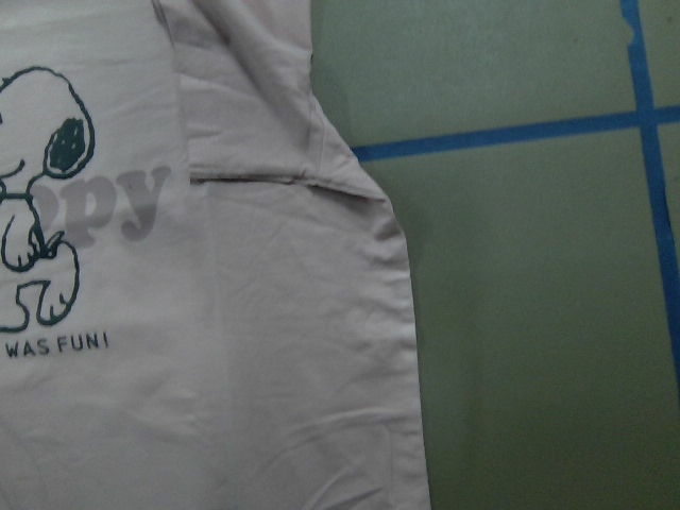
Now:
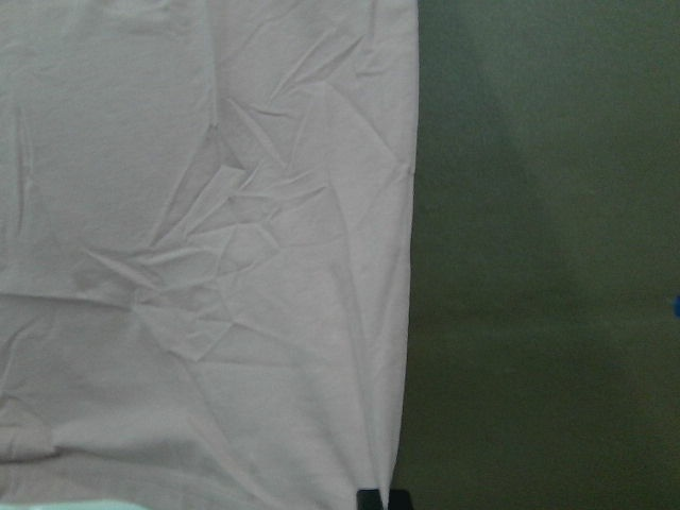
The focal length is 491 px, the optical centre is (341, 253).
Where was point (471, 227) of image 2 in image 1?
out of view
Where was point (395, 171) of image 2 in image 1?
out of view
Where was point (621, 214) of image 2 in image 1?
out of view
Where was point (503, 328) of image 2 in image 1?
out of view
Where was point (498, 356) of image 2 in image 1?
out of view
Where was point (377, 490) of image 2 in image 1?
out of view
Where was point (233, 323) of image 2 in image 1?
out of view
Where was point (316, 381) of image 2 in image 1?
out of view
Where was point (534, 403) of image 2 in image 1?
out of view
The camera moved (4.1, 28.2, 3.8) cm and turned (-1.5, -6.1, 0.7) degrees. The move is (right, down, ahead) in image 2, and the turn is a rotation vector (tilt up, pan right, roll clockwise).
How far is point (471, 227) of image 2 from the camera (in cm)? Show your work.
In image 1: out of view, so can't triangulate
Depth by eye ≈ 23.4 cm
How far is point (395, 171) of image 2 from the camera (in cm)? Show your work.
In image 1: out of view, so can't triangulate
Depth by eye ≈ 23.3 cm
